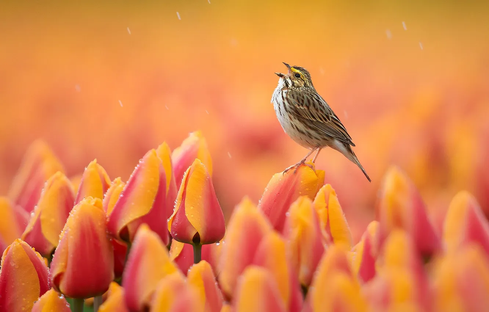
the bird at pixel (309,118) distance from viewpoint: 747 mm
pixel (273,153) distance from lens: 623 mm
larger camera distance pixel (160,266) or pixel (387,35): pixel (387,35)
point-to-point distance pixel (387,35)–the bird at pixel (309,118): 259 mm
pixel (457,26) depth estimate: 922 mm
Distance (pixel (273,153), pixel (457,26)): 396 mm
